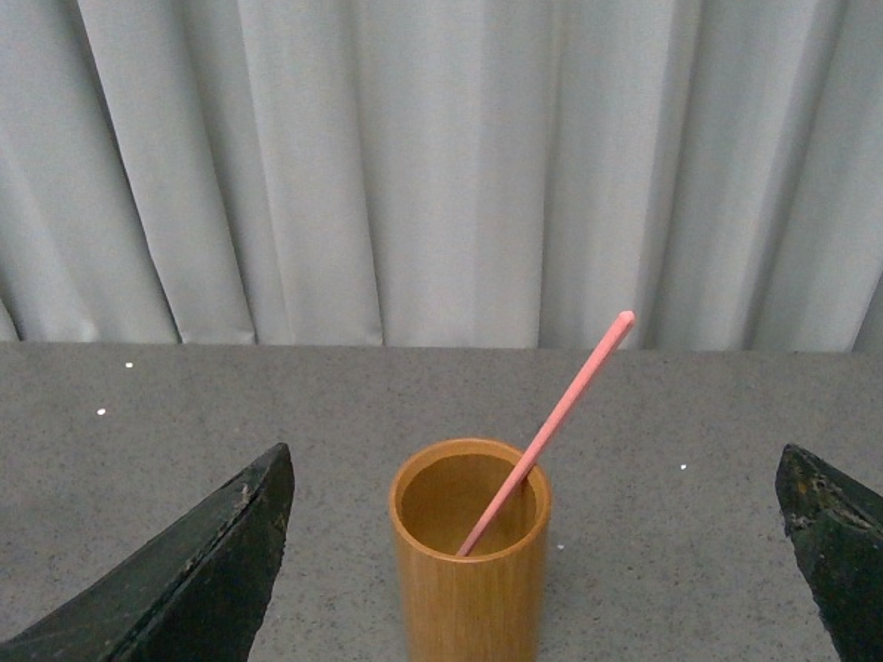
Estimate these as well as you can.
Question: How far does the TCP still need to travel forward to reach the level of the holder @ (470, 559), in metres?
Answer: 0.098

Question: In the left-right direction, how far is the chopstick from the fingers, in metres?
Answer: 0.029 right

Question: How far in the gripper's pointing direction does the chopstick lie beyond the fingertips, in metres?
Answer: 0.150

Question: how far is the holder off the gripper centerline, left or right, in metres?
Answer: 0.010 left

